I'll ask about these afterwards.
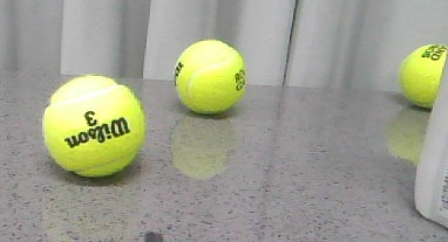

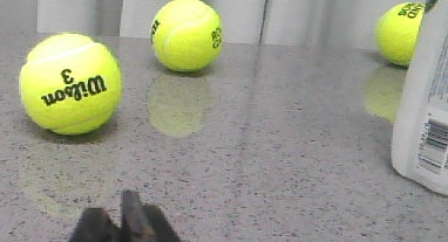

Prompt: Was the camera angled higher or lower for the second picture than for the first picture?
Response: lower

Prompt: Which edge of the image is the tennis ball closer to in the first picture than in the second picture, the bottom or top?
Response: bottom

